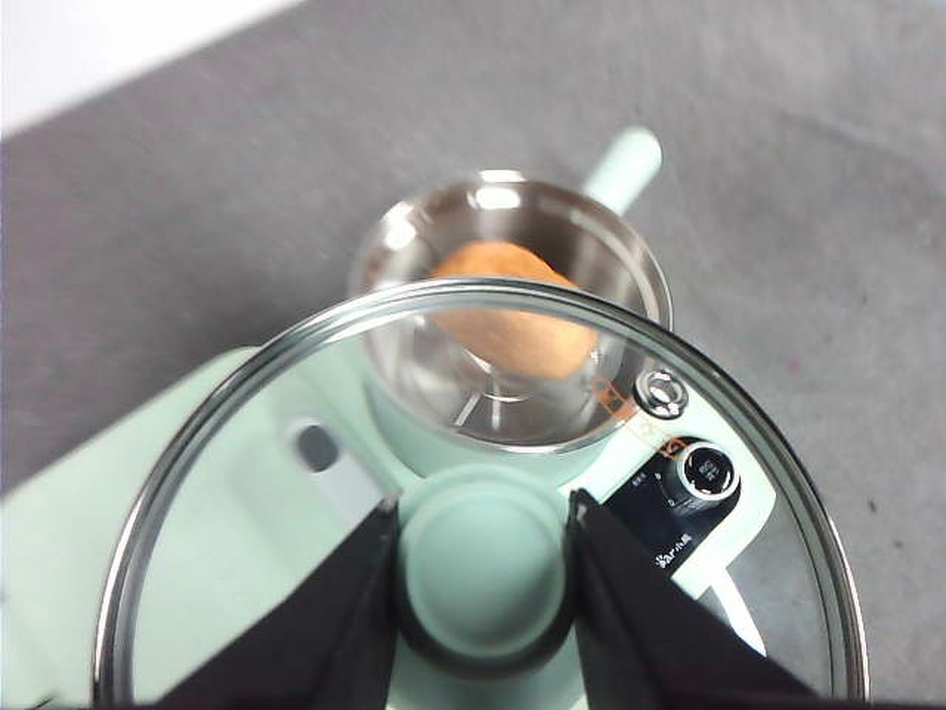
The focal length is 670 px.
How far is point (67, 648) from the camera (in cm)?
29.2
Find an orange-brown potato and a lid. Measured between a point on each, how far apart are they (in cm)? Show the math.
Orange-brown potato: at (526, 343), depth ≈ 32.3 cm
Lid: at (244, 494), depth ≈ 32.6 cm
Difference across the image ≈ 15.5 cm
Depth difference = 32.6 - 32.3 = 0.3 cm
Total distance = sqrt(difference across the image^2 + depth difference^2) = sqrt(15.5^2 + 0.3^2) = 15.5 cm
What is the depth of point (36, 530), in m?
0.312
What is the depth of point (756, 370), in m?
0.482
